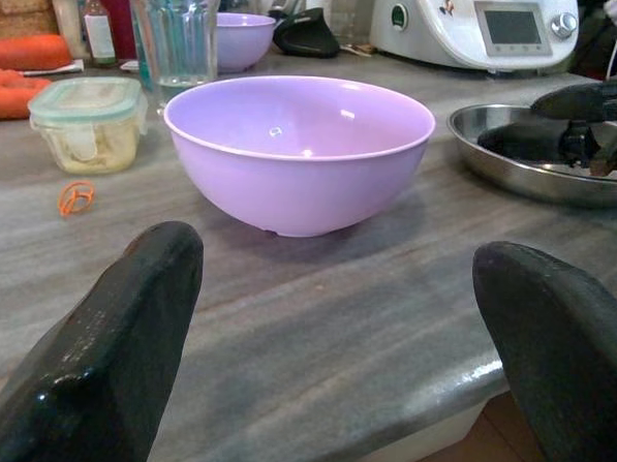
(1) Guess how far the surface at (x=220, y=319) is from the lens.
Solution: 17.0 centimeters.
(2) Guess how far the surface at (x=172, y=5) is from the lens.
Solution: 34.1 centimeters.
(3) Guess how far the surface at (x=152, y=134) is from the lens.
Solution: 34.3 centimeters.
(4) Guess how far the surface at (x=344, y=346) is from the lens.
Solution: 16.1 centimeters.
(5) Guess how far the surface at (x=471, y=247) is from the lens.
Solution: 22.2 centimeters.
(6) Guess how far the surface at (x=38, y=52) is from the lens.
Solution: 48.9 centimeters.
